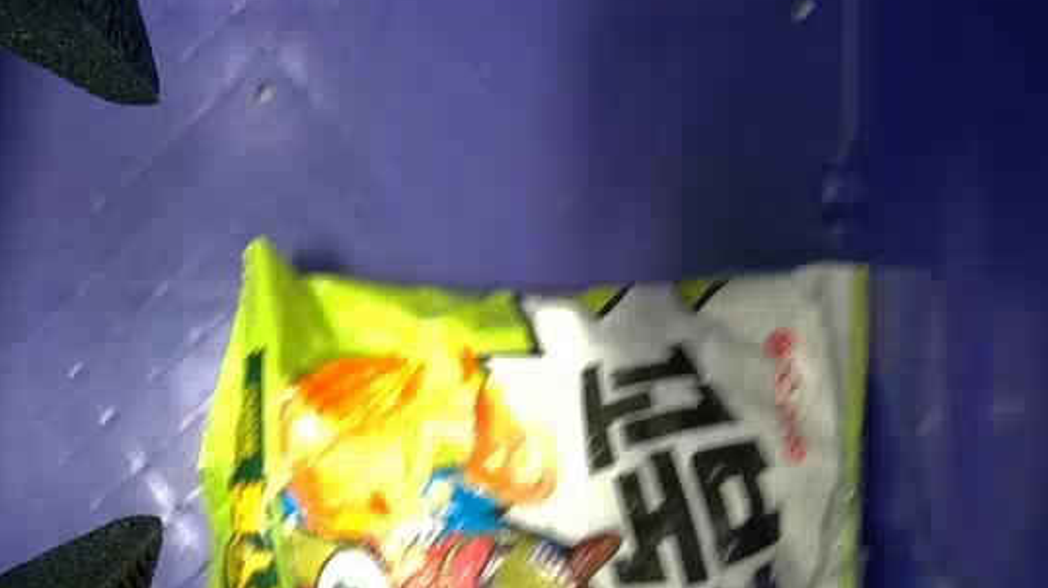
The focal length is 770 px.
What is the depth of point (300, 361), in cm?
27.7
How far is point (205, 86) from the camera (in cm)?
34.4
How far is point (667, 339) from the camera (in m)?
0.260
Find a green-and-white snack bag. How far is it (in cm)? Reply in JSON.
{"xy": [521, 507], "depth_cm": 24.9}
